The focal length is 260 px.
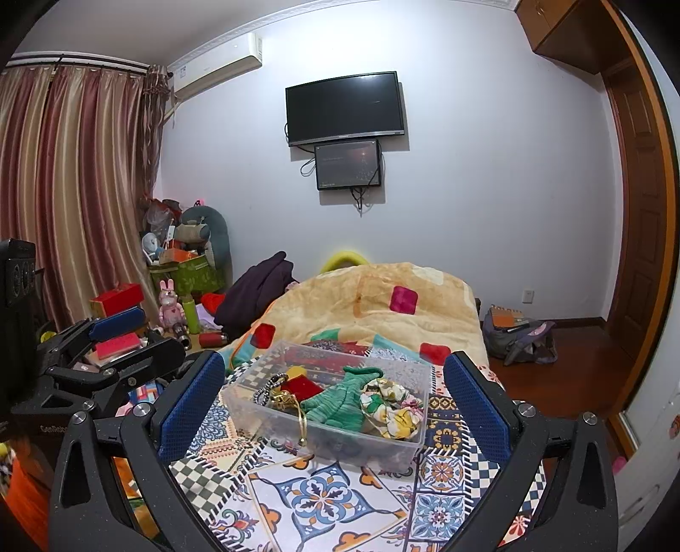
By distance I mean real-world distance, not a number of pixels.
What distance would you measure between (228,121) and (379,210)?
1326 mm

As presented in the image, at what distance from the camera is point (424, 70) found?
1.18 meters

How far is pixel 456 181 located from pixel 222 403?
158.4 centimetres

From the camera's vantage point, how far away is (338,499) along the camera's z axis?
22.8cm

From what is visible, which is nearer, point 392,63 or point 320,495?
point 320,495

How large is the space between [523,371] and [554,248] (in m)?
0.86

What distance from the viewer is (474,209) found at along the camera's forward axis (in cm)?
139.7

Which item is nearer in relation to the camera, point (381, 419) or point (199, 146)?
point (381, 419)

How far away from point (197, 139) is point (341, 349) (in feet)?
6.78

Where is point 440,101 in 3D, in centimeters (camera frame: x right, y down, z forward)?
(66.4, -110.4, 123.1)

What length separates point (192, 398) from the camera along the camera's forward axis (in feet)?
0.28

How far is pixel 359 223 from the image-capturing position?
162.4 cm

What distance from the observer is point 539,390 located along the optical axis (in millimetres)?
957

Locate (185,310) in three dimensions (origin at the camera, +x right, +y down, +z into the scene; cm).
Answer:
(-69.3, 13.6, 110.1)

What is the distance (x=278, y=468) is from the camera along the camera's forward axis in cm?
27.1

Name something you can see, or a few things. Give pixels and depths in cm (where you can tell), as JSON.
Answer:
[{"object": "bag", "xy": [519, 336], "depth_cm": 114.9}, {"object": "clear plastic bin", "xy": [383, 450]}, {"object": "beaded string", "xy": [268, 389]}, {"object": "red pouch", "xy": [302, 387], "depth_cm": 36.5}, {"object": "folded yellow blanket", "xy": [383, 306], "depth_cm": 82.4}, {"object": "floral scrunchie", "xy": [391, 408], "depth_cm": 27.8}]

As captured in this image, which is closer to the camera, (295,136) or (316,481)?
(316,481)

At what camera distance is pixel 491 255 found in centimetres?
144.9
